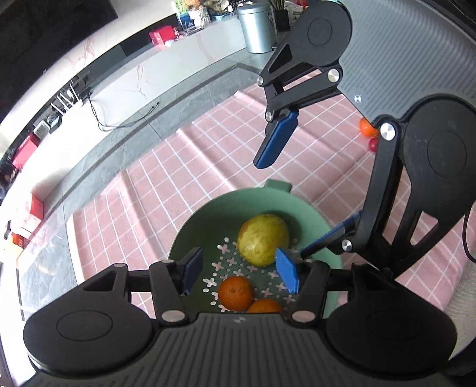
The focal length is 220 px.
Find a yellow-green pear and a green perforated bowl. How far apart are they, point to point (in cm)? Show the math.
Yellow-green pear: at (263, 239), depth ~ 27.0 cm
Green perforated bowl: at (205, 220), depth ~ 28.9 cm
Difference across the image ~ 7.7 cm
Depth difference = 28.9 - 27.0 = 1.9 cm
Straight-line distance = sqrt(difference across the image**2 + depth difference**2) = sqrt(7.7**2 + 1.9**2) = 7.9 cm
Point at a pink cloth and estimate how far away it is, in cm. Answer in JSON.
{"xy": [184, 185], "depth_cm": 41.9}
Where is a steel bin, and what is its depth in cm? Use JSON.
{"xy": [257, 28], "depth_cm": 126.0}
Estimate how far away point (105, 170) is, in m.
1.168
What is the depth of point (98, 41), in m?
1.027
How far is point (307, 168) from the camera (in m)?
0.377
